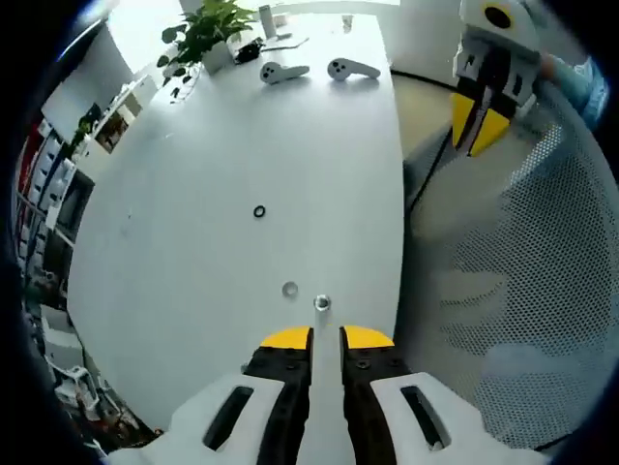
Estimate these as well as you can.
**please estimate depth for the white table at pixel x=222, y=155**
approx. 34.8 cm

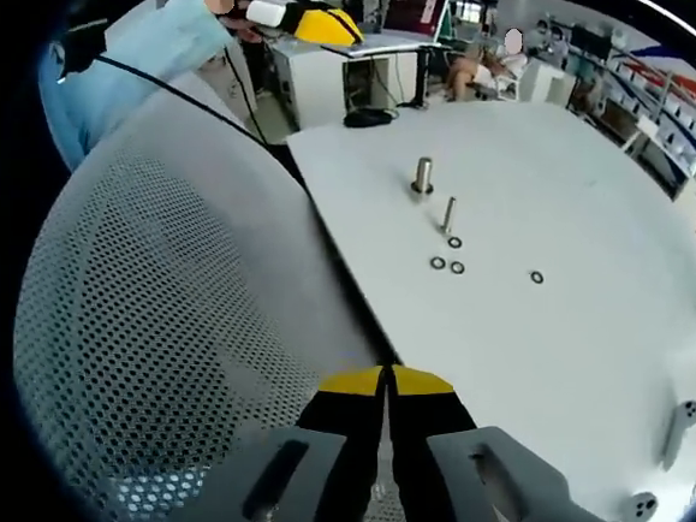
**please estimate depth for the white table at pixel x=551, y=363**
approx. 20.5 cm

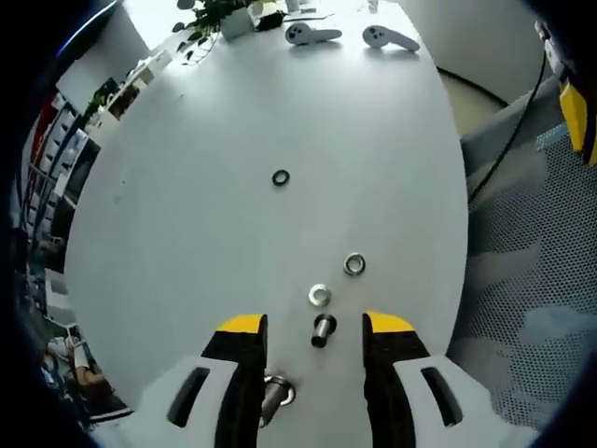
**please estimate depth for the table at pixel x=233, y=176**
approx. 21.6 cm

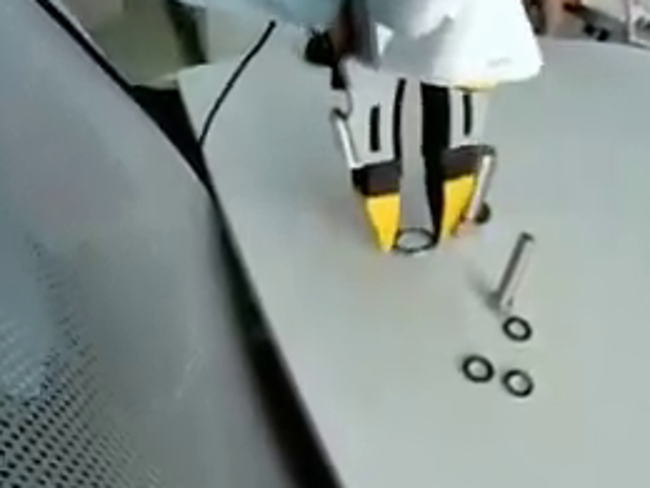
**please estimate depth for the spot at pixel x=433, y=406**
approx. 27.4 cm

